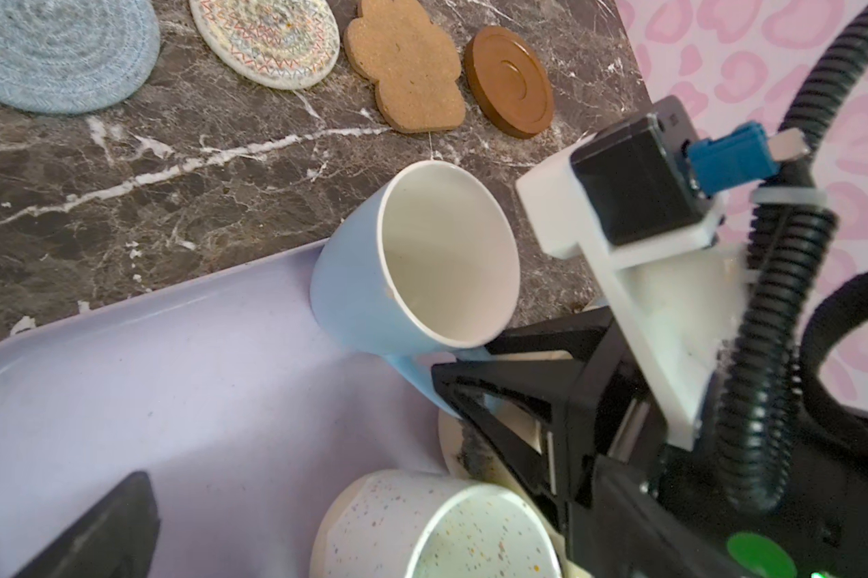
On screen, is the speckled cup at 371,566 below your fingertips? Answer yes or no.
Yes.
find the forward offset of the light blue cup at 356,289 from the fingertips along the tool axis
12.1 cm.
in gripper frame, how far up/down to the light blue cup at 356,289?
2.9 cm down.
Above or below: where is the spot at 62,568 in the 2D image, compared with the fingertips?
Below.
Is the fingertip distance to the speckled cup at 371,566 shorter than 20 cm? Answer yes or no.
Yes.
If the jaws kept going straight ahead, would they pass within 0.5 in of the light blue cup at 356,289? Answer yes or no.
No.
